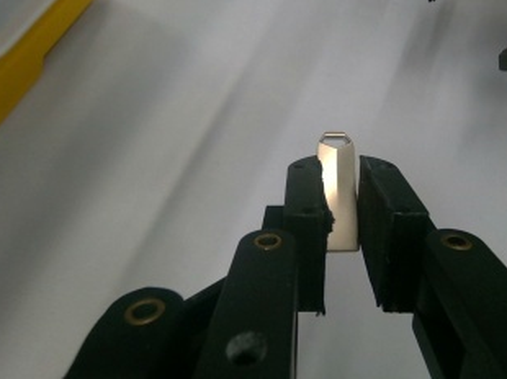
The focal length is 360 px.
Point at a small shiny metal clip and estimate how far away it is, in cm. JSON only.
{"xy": [334, 151], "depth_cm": 9.7}
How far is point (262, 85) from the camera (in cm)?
24.5
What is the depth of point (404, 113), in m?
0.26
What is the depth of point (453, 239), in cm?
7.5
